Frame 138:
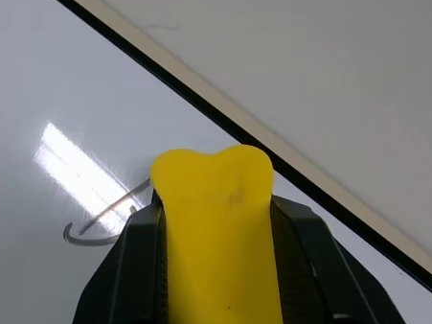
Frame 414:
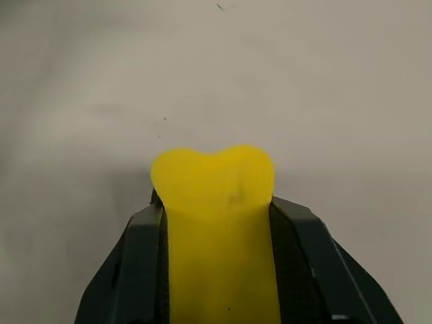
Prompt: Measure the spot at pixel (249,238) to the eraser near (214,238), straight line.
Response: Approx. 0.8 cm

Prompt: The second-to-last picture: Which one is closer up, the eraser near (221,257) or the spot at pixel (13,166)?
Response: The eraser near (221,257)

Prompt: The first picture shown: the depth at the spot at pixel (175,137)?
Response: Approx. 12.6 cm

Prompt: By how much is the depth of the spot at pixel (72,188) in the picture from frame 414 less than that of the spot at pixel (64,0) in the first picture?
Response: 2.8 cm

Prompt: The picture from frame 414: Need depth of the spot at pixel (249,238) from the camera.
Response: Approx. 9.3 cm

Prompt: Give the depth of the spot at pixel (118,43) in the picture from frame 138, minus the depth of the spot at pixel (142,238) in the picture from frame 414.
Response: 6.3 cm

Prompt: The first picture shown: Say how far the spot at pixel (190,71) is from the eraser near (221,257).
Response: Approx. 7.7 cm

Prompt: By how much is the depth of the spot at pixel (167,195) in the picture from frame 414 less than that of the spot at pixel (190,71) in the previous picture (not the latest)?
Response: 4.8 cm

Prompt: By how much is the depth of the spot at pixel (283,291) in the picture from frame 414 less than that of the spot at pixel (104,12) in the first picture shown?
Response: 6.4 cm

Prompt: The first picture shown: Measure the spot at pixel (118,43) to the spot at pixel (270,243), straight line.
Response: Approx. 9.1 cm

